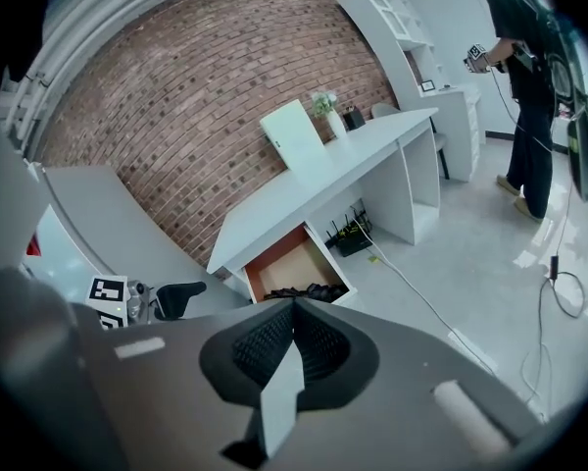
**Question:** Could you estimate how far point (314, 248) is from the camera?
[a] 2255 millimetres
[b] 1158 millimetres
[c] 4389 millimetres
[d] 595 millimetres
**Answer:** d

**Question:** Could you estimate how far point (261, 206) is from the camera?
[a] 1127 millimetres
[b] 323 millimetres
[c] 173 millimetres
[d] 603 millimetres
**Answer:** d

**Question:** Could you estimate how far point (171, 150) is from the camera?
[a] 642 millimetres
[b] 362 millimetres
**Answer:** a

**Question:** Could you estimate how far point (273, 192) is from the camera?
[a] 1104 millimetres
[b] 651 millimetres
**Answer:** b

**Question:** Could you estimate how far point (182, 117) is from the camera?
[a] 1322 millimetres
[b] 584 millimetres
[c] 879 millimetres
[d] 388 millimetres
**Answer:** b

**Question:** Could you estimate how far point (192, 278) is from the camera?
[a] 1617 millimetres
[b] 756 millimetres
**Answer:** b

